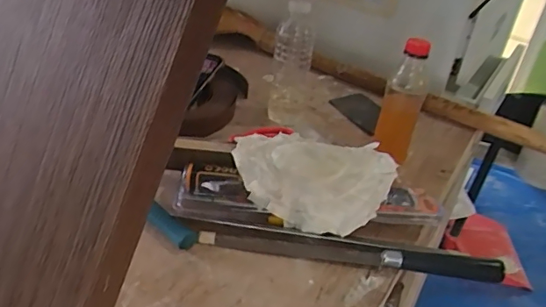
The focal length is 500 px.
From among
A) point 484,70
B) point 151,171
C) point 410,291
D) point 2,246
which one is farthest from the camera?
point 484,70

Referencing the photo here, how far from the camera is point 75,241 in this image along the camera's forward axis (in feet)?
0.776

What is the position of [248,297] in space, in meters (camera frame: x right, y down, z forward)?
(-0.024, 0.142, 0.497)

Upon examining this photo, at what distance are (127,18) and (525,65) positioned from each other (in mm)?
2214

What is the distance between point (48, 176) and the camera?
245 millimetres

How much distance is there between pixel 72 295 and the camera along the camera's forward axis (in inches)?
9.24

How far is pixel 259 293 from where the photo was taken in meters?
0.502

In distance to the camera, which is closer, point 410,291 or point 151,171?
point 151,171

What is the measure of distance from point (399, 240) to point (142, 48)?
0.440 m

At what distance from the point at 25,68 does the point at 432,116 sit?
0.694 metres

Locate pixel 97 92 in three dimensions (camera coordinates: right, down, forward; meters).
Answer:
(-0.082, -0.029, 0.237)

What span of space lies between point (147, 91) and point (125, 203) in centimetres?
5.1

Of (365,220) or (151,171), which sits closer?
(151,171)

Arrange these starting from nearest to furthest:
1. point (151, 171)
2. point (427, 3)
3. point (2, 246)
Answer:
point (151, 171) → point (2, 246) → point (427, 3)

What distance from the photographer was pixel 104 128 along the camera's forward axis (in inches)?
9.16

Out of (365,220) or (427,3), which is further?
(427,3)

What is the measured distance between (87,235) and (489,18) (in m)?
0.976

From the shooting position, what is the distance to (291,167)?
0.569m

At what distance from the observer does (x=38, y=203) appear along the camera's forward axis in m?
0.248

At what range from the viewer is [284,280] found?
51.6 cm

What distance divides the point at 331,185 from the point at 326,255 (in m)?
0.079

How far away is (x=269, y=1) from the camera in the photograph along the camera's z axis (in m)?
1.062

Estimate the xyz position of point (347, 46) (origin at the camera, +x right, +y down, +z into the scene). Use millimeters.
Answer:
(148, -214, 1005)
